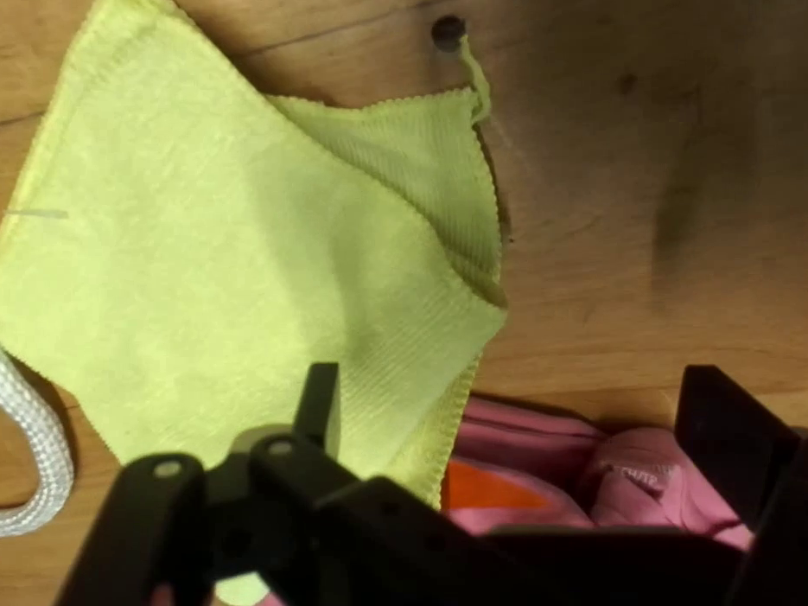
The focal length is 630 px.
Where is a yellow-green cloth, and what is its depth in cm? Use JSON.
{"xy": [207, 251], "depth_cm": 18.5}
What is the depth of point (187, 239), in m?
0.18
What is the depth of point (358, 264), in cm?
17.9
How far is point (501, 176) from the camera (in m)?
0.19
